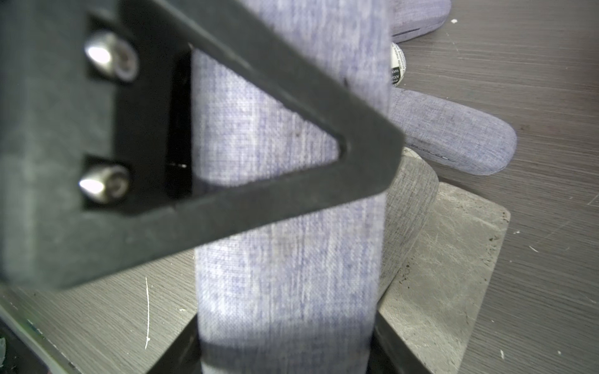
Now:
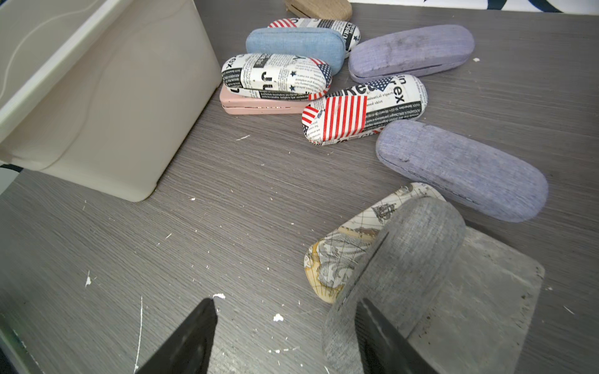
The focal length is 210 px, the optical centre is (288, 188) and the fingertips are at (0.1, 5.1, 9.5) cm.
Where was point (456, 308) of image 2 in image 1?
[432, 255]
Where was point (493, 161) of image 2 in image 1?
[466, 119]
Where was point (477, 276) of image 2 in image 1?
[450, 225]
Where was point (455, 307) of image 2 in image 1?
[431, 254]
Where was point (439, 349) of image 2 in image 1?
[417, 291]
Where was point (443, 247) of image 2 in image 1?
[417, 201]
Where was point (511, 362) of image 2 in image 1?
[479, 296]
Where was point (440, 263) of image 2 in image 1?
[415, 215]
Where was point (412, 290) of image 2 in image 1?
[391, 242]
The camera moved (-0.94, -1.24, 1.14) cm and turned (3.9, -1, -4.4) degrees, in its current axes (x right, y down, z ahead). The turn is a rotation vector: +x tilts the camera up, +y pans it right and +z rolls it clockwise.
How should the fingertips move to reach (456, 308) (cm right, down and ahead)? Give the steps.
Same point in image 1: (432, 255)
Lens distortion: small, but non-square pixels can throw off triangulation
Estimated depth ≈ 16.2 cm
Right of the camera ≈ 13.1 cm
Down from the camera ≈ 8.6 cm
From the fingertips = (right, down, depth) − fingertips = (13.1, 8.6, 16.2) − (0.1, 5.1, 9.5) = (13.0, 3.5, 6.7) cm
Between the fingers? no
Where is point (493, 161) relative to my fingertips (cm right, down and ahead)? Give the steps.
Same point in image 1: (466, 119)
Lens distortion: small
With the camera's turn undone = (466, 119) rotated by (-3.9, 1, 4.4) degrees = (473, 147)
Disparity in x = 473 − 493 = -20 px
Pixels from centre = 473 − 288 = 185 px
Depth = (focal length × move right − pixels from centre × move ahead) ÷ disparity = (210 × (-0.94) − 185 × 1.14) ÷ (-20) = (-197.4 − 210.9) ÷ (-20) = -408.3 ÷ (-20) = 20.4 cm
Right of the camera = (x − centre x) × depth ÷ focal length = (493 − 288) × 20.4 ÷ 210 = 19.9 cm
Down from the camera = (y − centre y) × depth ÷ focal length = (161 − 188) × 20.4 ÷ 210 = -2.6 cm
From the fingertips = (right, down, depth) − fingertips = (19.9, -2.6, 20.4) − (0.1, 5.1, 9.5) = (19.8, -7.7, 10.9) cm
Between the fingers? no
